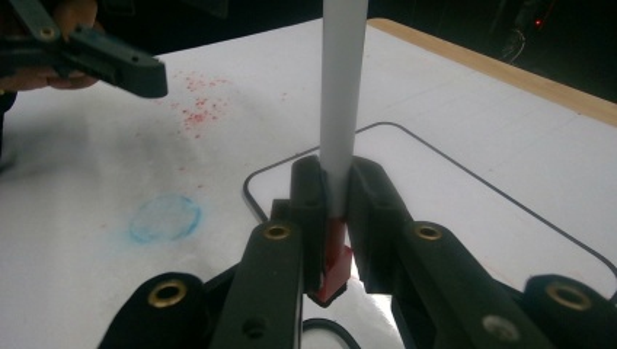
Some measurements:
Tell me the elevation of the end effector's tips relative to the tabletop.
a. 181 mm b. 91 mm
b
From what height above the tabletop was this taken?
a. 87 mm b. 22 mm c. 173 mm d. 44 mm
c
